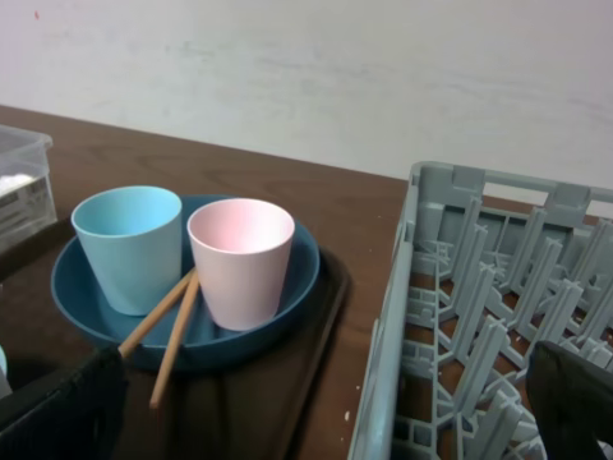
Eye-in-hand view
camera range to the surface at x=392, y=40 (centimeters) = 51.6
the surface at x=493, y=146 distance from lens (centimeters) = 53.7
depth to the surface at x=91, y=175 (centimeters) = 55.0
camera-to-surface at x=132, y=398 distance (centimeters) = 27.1
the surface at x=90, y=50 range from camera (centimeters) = 66.5
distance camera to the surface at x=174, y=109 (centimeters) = 66.7
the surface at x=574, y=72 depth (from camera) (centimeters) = 46.9
